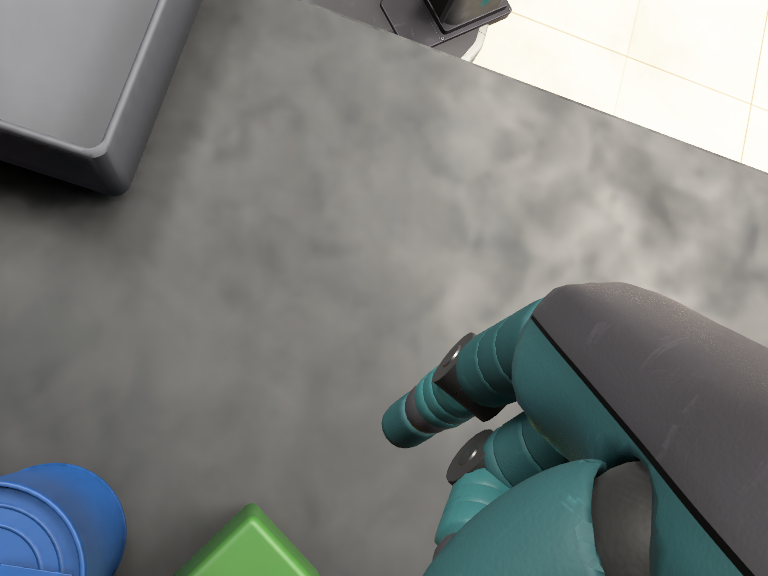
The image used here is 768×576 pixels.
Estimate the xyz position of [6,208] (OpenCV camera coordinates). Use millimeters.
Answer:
(-184, -39, 346)

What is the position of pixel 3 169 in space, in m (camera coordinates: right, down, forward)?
(-0.188, -0.058, 0.349)

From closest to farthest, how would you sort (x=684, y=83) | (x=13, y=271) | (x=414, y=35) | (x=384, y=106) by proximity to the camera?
(x=13, y=271) → (x=384, y=106) → (x=414, y=35) → (x=684, y=83)

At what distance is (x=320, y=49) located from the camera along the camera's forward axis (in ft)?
1.284

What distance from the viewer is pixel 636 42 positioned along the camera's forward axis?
1.503 m

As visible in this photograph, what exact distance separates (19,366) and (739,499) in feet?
1.115

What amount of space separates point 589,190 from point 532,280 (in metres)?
0.066

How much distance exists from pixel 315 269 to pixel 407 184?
0.070 metres

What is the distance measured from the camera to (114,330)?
34.6 cm

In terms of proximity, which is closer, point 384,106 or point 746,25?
point 384,106

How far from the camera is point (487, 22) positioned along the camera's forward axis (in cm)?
115.1

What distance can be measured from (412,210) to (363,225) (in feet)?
0.094

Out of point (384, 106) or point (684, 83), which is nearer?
point (384, 106)

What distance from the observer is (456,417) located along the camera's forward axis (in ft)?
0.577

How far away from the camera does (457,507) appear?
0.152m

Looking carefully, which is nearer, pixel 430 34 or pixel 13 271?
pixel 13 271

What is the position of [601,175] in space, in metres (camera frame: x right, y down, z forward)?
(0.126, -0.065, 0.411)

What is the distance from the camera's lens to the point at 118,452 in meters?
0.337

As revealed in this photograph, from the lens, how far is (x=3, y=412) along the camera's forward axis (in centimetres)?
33.0

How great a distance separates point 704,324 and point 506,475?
0.069 m

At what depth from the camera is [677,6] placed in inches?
60.58

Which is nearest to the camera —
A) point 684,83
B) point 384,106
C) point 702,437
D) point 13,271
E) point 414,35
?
point 702,437

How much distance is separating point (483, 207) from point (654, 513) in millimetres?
329
